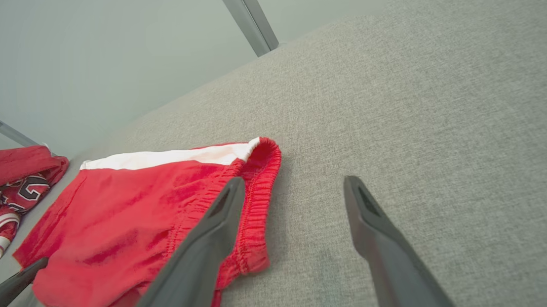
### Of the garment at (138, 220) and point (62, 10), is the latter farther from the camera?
Yes

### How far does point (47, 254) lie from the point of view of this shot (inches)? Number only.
10.6

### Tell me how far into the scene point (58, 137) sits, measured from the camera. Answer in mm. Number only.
922

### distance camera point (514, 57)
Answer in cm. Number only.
15.5

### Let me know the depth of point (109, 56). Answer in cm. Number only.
68.4

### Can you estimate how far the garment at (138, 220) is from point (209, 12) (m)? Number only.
0.540

